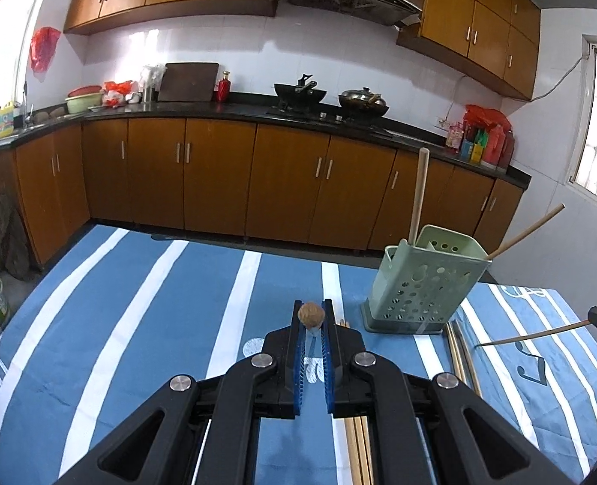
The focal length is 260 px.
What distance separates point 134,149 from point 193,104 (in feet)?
1.511

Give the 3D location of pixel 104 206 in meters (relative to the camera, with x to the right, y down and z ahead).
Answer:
(-1.295, -0.237, 1.401)

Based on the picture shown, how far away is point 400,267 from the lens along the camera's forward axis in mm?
281

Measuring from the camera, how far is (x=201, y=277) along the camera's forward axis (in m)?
0.377

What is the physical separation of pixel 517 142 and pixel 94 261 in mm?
2573

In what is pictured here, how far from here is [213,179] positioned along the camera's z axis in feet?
4.525

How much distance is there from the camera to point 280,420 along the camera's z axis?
21.8 cm

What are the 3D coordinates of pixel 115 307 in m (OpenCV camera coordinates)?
(-0.248, 0.087, 0.286)

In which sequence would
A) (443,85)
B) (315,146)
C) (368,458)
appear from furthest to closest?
(443,85) > (315,146) > (368,458)

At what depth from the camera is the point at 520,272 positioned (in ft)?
4.787

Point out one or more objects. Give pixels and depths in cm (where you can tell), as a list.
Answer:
- green perforated holder (426, 294): 30.6 cm
- blue striped tablecloth (143, 328): 27.5 cm
- chopstick (311, 314)

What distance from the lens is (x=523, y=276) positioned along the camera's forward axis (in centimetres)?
142.5

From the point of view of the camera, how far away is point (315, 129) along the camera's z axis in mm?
1271

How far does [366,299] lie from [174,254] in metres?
0.314

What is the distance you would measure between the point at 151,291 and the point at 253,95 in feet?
5.582

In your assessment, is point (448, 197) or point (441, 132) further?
point (441, 132)

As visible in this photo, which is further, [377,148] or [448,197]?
[448,197]

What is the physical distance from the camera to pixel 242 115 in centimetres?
121.1
